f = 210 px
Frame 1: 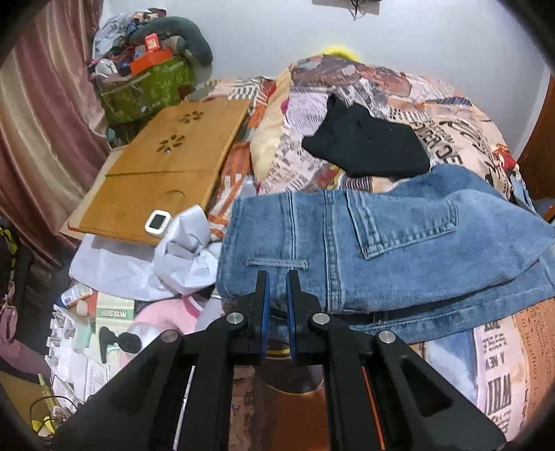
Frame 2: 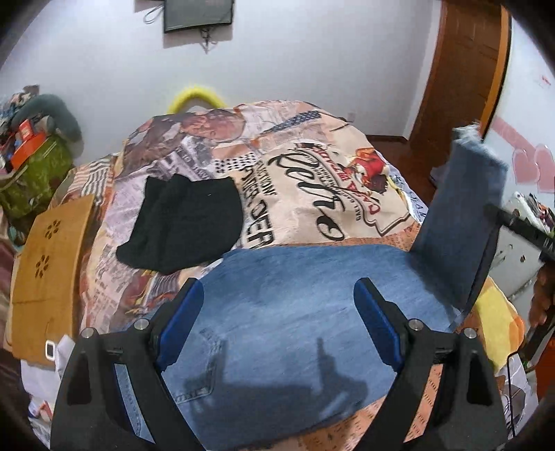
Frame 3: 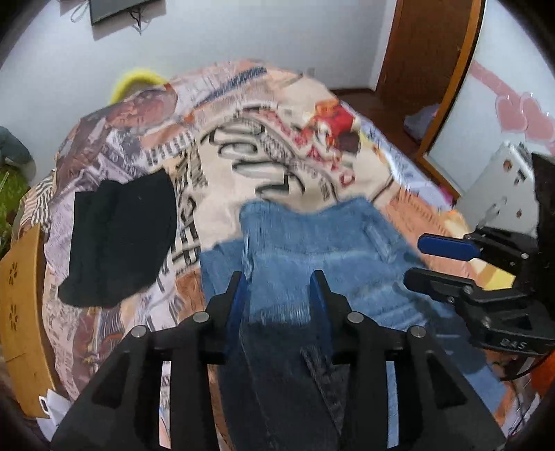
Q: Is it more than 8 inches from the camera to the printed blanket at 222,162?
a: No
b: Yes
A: b
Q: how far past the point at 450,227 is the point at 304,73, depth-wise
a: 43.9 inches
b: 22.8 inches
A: a
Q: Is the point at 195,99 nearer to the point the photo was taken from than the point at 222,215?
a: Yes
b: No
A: b
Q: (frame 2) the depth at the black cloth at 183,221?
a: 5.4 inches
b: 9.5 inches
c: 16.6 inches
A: c
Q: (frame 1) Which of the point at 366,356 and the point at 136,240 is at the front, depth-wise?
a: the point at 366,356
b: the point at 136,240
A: a
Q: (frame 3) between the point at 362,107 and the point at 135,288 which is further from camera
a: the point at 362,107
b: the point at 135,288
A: a
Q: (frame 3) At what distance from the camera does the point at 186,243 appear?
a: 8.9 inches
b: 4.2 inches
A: a
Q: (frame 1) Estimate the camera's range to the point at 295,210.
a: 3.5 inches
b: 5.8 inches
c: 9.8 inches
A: c
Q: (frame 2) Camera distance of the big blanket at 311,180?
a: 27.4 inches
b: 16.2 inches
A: b
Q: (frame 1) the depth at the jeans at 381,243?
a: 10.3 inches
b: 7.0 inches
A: b
